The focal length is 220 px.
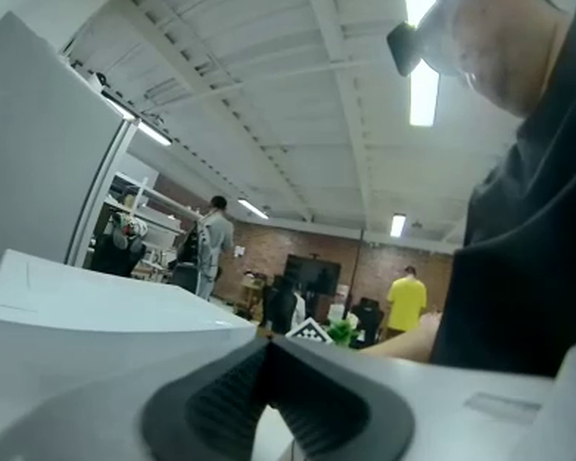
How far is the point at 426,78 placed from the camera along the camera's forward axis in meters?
1.144

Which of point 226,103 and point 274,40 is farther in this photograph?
point 226,103

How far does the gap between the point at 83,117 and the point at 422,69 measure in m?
1.691

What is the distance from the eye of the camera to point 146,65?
1.830 meters

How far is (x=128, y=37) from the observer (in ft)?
4.763

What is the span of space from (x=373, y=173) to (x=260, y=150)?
5.533 ft

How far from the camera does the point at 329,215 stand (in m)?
4.416

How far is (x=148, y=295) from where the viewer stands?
0.410 meters

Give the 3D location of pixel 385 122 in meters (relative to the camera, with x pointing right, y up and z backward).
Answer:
(1.044, 1.120, -2.166)

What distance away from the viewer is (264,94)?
215.6cm

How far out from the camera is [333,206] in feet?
14.584

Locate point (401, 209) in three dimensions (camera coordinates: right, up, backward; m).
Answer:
(2.135, 0.380, -4.038)

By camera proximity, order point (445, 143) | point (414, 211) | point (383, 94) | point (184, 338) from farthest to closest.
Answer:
point (414, 211)
point (445, 143)
point (383, 94)
point (184, 338)

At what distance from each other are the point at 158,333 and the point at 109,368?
82mm

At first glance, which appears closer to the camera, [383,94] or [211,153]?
[383,94]

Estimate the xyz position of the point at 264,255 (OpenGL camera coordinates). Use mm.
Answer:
(-468, -508, -4457)

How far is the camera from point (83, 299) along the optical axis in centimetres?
24.0

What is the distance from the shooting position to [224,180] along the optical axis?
13.527 ft

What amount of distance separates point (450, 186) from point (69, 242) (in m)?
3.868

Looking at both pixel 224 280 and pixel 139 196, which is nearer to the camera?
pixel 139 196

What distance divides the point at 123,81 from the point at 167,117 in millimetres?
778

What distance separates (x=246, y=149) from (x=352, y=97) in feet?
5.402

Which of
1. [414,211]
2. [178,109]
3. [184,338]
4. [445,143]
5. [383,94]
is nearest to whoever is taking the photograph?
[184,338]
